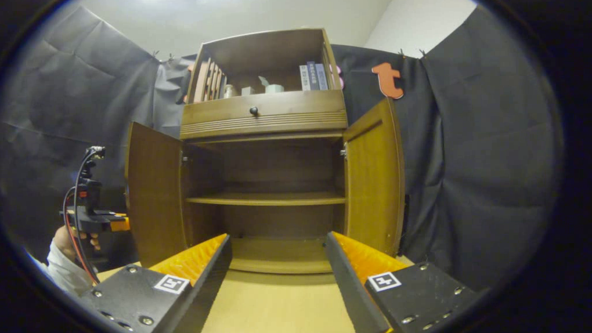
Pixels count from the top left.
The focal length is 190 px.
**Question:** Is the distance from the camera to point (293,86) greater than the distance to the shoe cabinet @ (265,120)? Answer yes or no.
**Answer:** Yes

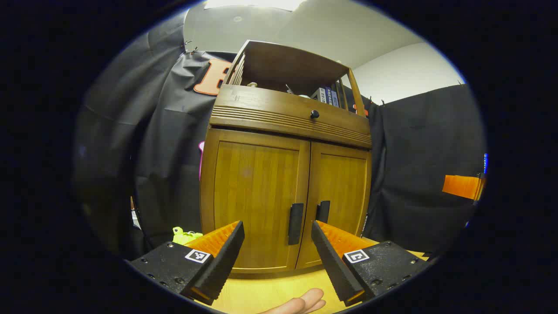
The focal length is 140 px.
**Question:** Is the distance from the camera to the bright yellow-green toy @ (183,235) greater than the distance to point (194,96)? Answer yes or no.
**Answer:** No

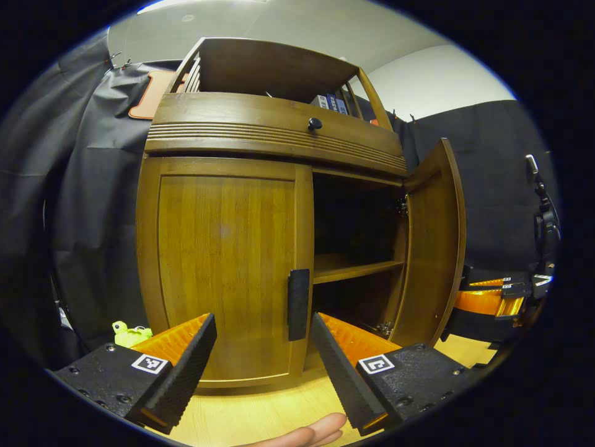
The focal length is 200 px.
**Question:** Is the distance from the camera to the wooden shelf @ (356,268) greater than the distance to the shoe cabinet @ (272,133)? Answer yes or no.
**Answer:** Yes

